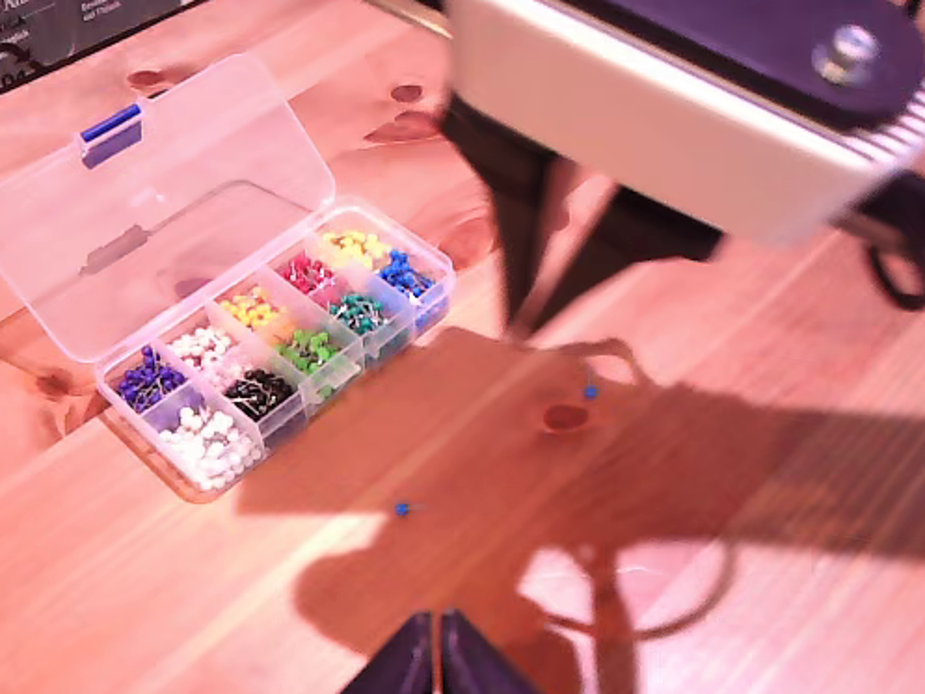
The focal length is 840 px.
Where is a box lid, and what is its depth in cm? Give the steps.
Position in the image: (164, 201)
Opposite edges: (16, 293), (297, 121)
Apparent size = √((297 - 16)² + (293 - 121)²) = 329 px
True size ≈ 13.2 cm
Depth = focal length · true size / apparent size = 840 · 13.2 / 329 = 33.7 cm
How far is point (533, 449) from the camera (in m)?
0.29
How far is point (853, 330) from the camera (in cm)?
31.8
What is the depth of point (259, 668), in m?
0.25
